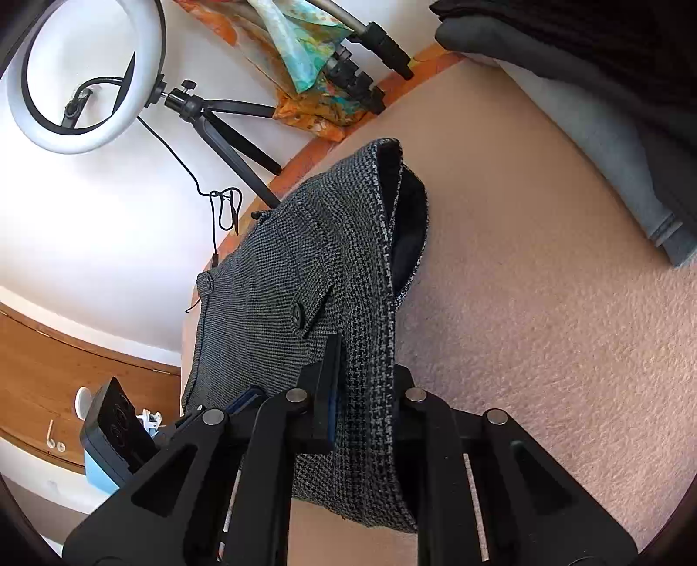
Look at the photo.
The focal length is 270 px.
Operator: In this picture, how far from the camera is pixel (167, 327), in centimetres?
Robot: 102.4 centimetres
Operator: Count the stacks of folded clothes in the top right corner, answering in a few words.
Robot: One stack.
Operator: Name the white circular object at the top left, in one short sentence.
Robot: It is a ring light.
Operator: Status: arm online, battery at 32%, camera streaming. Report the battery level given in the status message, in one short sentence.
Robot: The battery level is 32%.
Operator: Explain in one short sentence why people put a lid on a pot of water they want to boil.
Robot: A lid traps heat, so the water boils sooner.
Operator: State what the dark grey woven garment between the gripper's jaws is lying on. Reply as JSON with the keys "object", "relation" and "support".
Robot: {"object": "dark grey woven garment", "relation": "on", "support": "pinkish-beige fabric surface"}
